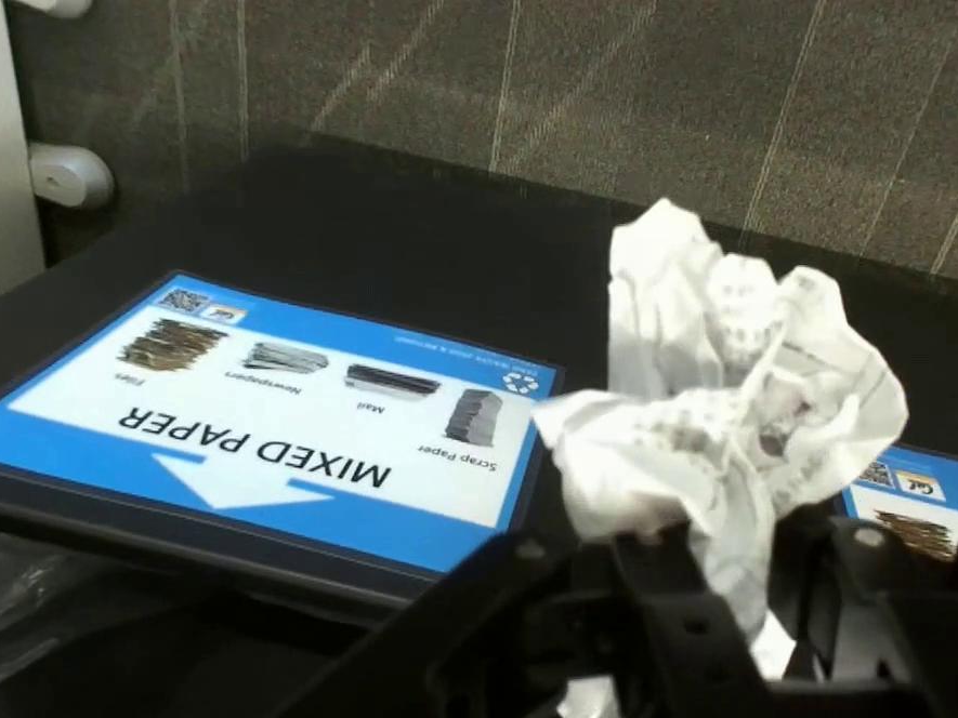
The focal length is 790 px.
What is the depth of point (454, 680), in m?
0.096
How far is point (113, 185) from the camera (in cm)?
101.4
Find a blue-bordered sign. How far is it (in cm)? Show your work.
Position in the image: (322, 425)
Endpoints: (52, 364), (527, 473)
Size in pixels = √((527 − 52)² + (473 − 364)²) = 487 px
True size ≈ 28.4 cm
Distance from the camera = focal length × true size ÷ size in pixels = 790 × 28.4 ÷ 487 = 46.1 cm
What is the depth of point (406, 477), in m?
0.433
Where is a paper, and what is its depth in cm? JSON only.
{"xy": [658, 434], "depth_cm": 14.0}
